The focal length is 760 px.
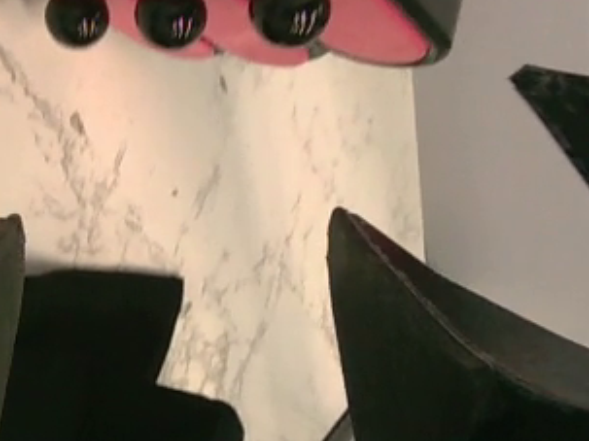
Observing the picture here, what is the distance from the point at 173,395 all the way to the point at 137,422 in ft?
0.085

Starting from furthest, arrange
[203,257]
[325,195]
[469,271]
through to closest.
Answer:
1. [469,271]
2. [325,195]
3. [203,257]

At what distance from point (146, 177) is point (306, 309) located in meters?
0.240

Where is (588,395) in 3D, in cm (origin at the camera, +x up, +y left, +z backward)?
(-1.4, -2.4, -7.0)

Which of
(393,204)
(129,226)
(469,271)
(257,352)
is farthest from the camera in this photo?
(469,271)

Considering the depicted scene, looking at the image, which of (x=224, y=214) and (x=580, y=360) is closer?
(x=580, y=360)

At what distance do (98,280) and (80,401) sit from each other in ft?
0.221

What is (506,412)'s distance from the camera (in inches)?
2.84

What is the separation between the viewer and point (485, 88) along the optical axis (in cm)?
78.9

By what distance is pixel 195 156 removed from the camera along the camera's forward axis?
0.489 meters

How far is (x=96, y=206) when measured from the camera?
0.423 meters

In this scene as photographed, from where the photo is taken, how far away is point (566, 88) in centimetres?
40.3

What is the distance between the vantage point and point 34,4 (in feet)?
1.173

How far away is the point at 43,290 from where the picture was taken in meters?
0.390

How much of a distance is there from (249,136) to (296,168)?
7.0 cm

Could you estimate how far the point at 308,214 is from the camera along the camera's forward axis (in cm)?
62.2

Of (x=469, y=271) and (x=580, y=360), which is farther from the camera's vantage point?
(x=469, y=271)

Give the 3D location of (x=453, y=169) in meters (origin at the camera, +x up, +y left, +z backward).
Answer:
(0.057, -0.169, -0.856)

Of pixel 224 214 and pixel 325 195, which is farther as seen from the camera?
pixel 325 195

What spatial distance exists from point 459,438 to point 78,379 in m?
0.356

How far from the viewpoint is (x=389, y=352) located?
109mm

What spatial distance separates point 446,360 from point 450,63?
2.431ft

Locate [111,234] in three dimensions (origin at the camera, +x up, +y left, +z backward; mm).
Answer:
(-8, 106, -437)
